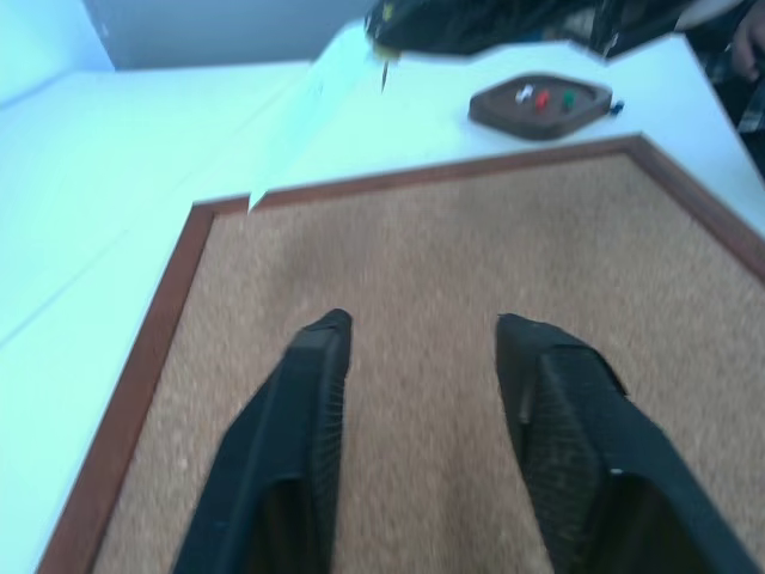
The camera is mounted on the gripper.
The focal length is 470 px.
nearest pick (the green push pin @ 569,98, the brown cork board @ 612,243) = The brown cork board.
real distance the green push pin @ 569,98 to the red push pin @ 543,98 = 1.9 cm.
